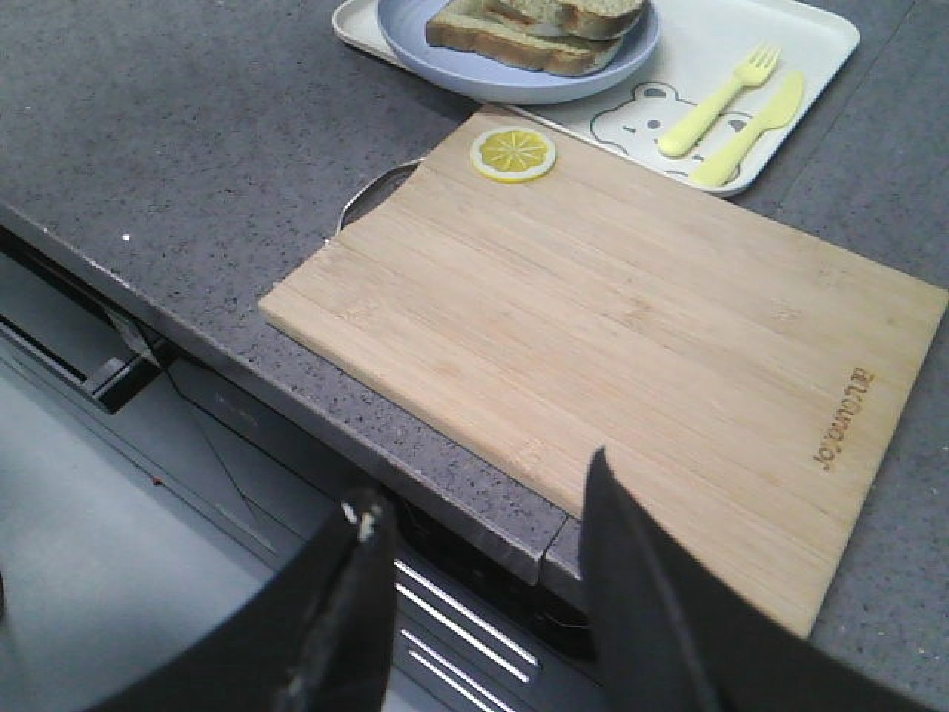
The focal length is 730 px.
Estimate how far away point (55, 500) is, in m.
1.253
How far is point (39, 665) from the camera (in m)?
1.109
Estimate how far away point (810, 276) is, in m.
0.436
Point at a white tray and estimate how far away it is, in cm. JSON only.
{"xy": [706, 36], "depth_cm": 61.8}
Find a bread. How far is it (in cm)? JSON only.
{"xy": [463, 28], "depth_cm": 56.9}
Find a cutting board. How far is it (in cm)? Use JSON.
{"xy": [584, 307], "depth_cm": 42.4}
